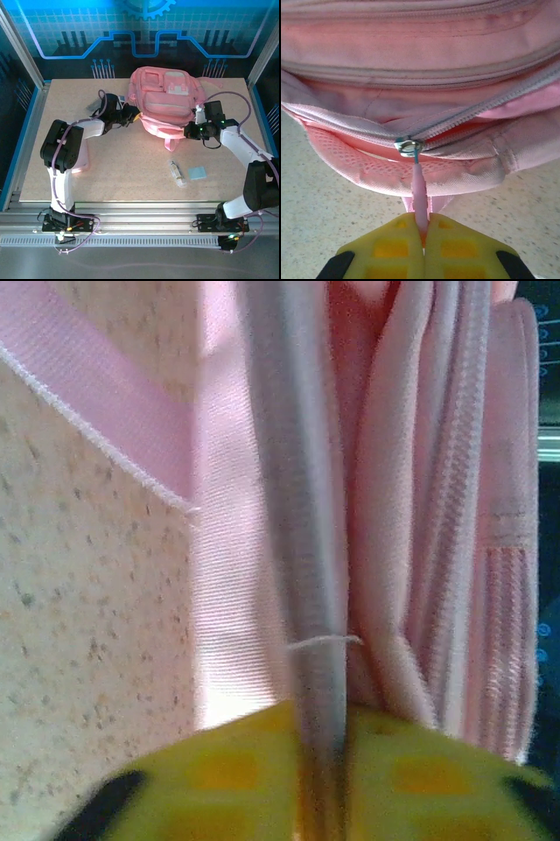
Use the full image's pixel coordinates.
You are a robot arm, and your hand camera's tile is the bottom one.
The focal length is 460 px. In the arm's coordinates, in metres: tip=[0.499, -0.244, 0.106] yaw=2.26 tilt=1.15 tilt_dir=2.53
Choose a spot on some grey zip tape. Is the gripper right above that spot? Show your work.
Grey zip tape: at (296, 515)
Going straight down, the gripper lands at: (49, 647)
Error right in the image ≈ -0.009 m, after correcting for the viewing angle (in raw pixels, the point is right of the landing spot)
Error up in the image ≈ 0.045 m
Image right, in the arm's axes = (cos(yaw), sin(yaw)) = (cos(2.26), sin(2.26)) = (-0.636, 0.772)
Image up, in the arm's axes = (-sin(yaw), cos(yaw)) = (-0.772, -0.636)
Move = error right × image right + error up × image up = -0.009 × (-0.636, 0.772) + 0.045 × (-0.772, -0.636) = (-0.029, -0.036) m
New position = tip + move = (0.499, -0.244) + (-0.029, -0.036) = (0.470, -0.280) m
Length of the move = √((-0.029)² + (-0.036)²) = 0.046 m
Lined up (within 0.02 m)? 0.046 ≥ 0.02, so no
